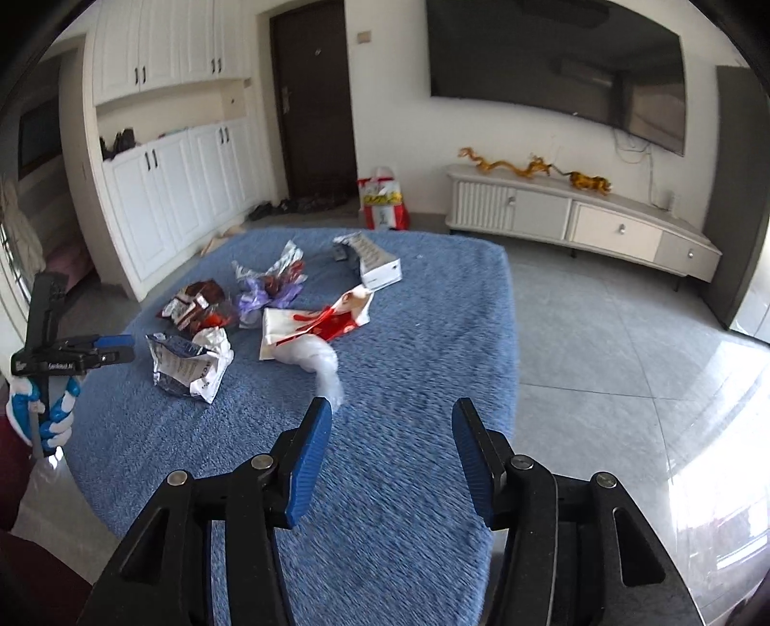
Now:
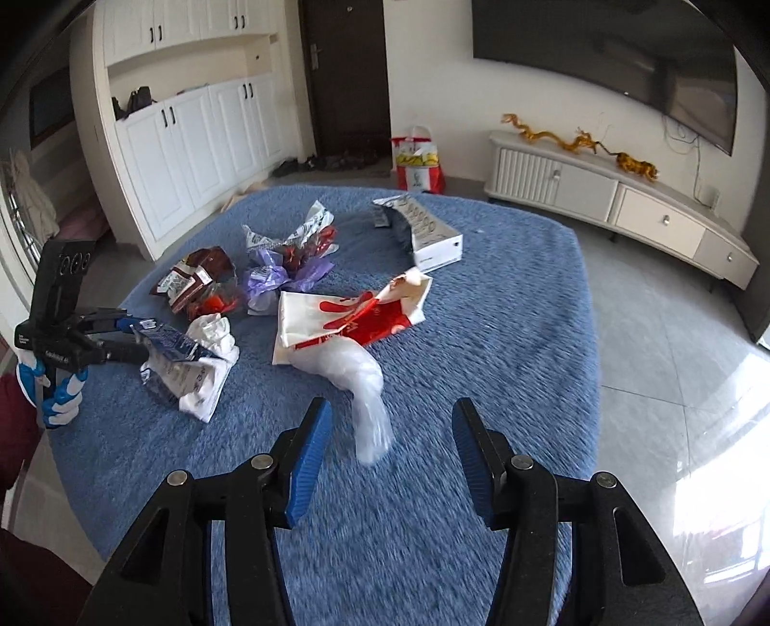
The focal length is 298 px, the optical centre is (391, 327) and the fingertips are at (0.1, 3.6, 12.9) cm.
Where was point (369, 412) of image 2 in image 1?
[327, 382]
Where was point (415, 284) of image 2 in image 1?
[361, 297]
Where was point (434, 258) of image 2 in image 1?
[378, 279]
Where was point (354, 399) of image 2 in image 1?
[316, 376]
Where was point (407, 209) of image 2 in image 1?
[360, 244]
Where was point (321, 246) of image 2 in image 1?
[293, 275]
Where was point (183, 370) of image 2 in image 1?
[191, 365]
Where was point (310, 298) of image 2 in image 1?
[286, 312]
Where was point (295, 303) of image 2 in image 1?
[275, 315]
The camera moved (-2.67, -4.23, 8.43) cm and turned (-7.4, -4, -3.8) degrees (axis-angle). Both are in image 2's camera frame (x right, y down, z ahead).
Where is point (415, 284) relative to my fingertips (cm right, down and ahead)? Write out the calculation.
Match in image 1: (361, 297)
Lens distortion: small
Without the rotation = (361, 297) rotated by (7.4, 4, 3.8) degrees = (385, 256)
Parallax in x = 385 - 415 = -30 px
Pixels from centre = 385 - 391 = -6 px
Depth = (focal length × move right - pixels from centre × move ahead) / parallax = (298 × (-2.67) - (-6) × 8.43) / (-30) = (-795.66 - (-50.58)) / (-30) = -745.08 / (-30) = 24.8 cm
Right of the camera = (x - centre x) × depth / focal length = (415 - 391) × 24.8 / 298 = 2.0 cm
Down from the camera = (y - centre y) × depth / focal length = (284 - 327) × 24.8 / 298 = -3.6 cm
Offset = (right, down, depth) - fingertips = (2.0, -3.6, 24.8) - (0.1, 3.6, 12.9) = (1.9, -7.2, 11.9) cm
If I closed now, would that point be between the fingertips? no
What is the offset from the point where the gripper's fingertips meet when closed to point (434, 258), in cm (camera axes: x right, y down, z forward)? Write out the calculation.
Match in image 1: (378, 279)
Lens distortion: small
Without the rotation = (378, 279) rotated by (7.4, 4, 3.8) degrees = (403, 238)
Parallax in x = 403 - 434 = -31 px
Pixels from centre = 403 - 391 = 12 px
Depth = (focal length × move right - pixels from centre × move ahead) / parallax = (298 × (-2.67) - 12 × 8.43) / (-31) = (-795.66 - 101.16) / (-31) = -896.82 / (-31) = 28.9 cm
Right of the camera ≈ 4.3 cm
Down from the camera ≈ -6.9 cm
Offset = (right, down, depth) - fingertips = (4.3, -6.9, 28.9) - (0.1, 3.6, 12.9) = (4.2, -10.5, 16.0) cm
If I closed now, would that point be between the fingertips? no
